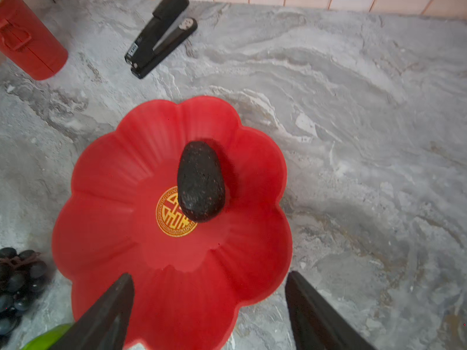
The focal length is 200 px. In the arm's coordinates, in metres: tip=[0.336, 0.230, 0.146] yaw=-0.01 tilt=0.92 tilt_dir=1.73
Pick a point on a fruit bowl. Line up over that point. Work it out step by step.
Fruit bowl: pixel (206, 269)
Going straight down, the gripper lands at: (229, 275)
Gap right in the picture ≈ -0.027 m
Gap up in the picture ≈ 0.005 m
Picture right, in the arm's axes = (cos(yaw), sin(yaw)) = (cos(-0.01), sin(-0.01)) = (1.000, -0.010)
Picture up, in the arm's axes = (-sin(yaw), cos(yaw)) = (0.010, 1.000)
Move = gap right * picture right + gap up * picture up = -0.027 * (1.000, -0.010) + 0.005 * (0.010, 1.000) = (-0.027, 0.005) m
Goal = tip + move = (0.336, 0.230) + (-0.027, 0.005) = (0.309, 0.235) m
Length of the move = sqrt((-0.027)^2 + 0.005^2) = 0.027 m
Lined up to begin with (within 0.02 m)? 0.027 >= 0.02, so no
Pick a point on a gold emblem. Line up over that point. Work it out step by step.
Gold emblem: pixel (174, 224)
Going straight down, the gripper lands at: (229, 275)
Gap right in the picture ≈ -0.068 m
Gap up in the picture ≈ 0.052 m
Picture right, in the arm's axes = (cos(yaw), sin(yaw)) = (cos(-0.01), sin(-0.01)) = (1.000, -0.010)
Picture up, in the arm's axes = (-sin(yaw), cos(yaw)) = (0.010, 1.000)
Move = gap right * picture right + gap up * picture up = -0.068 * (1.000, -0.010) + 0.052 * (0.010, 1.000) = (-0.067, 0.053) m
Goal = tip + move = (0.336, 0.230) + (-0.067, 0.053) = (0.269, 0.283) m
Length of the move = sqrt((-0.067)^2 + 0.053^2) = 0.085 m
Lined up to begin with (within 0.02 m)? 0.085 >= 0.02, so no
